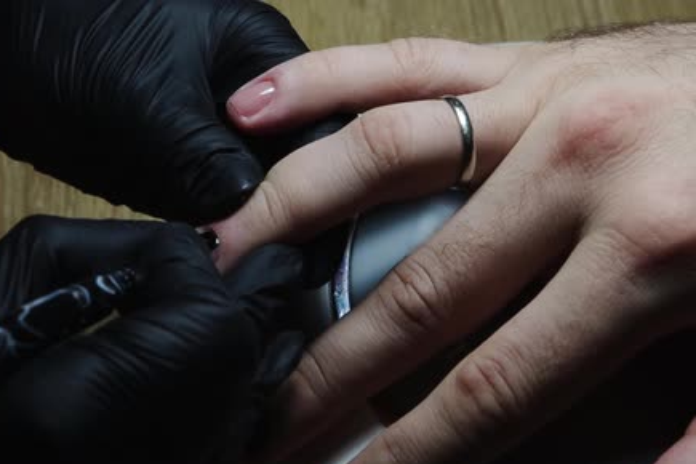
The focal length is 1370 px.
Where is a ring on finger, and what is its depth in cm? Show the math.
Pixel: (466, 143)
Opposite edges: (458, 98), (469, 189)
Size in pixels = √((469 − 458)² + (189 − 98)²) = 92 px
Real size ≈ 2.1 cm
Distance = focal length × real size ÷ size in pixels = 1370 × 2.1 ÷ 92 = 31.3 cm
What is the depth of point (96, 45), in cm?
31.6
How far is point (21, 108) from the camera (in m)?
0.318
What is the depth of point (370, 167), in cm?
30.1
